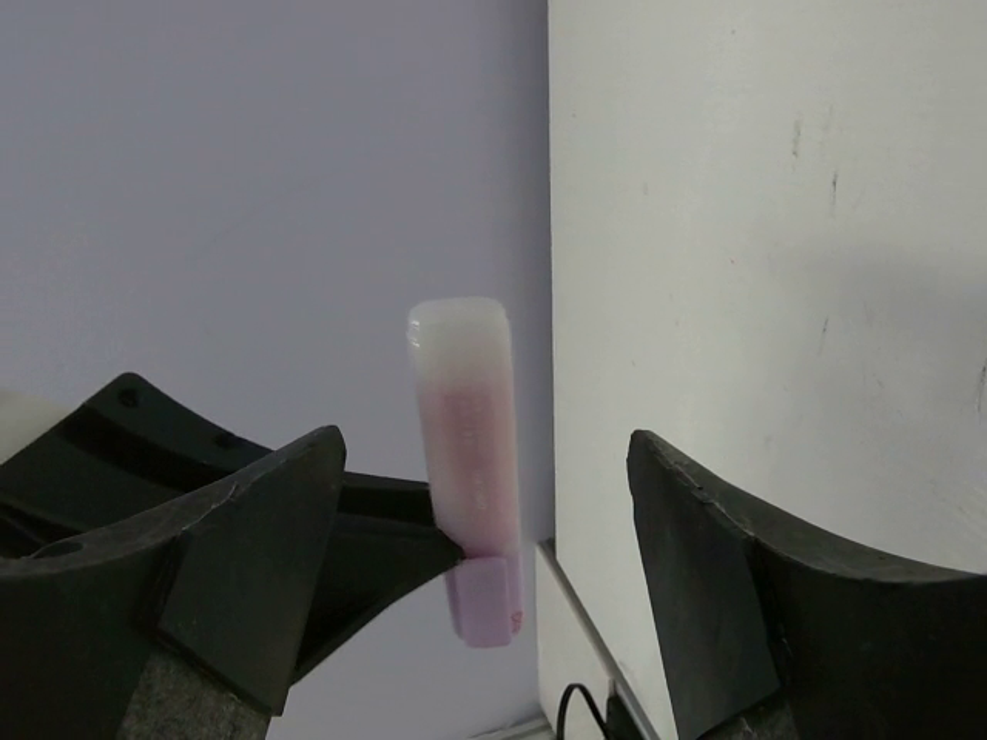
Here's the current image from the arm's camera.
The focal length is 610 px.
### How far is the pink highlighter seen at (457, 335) from where the fingertips are (metres)?
Roughly 0.031 meters

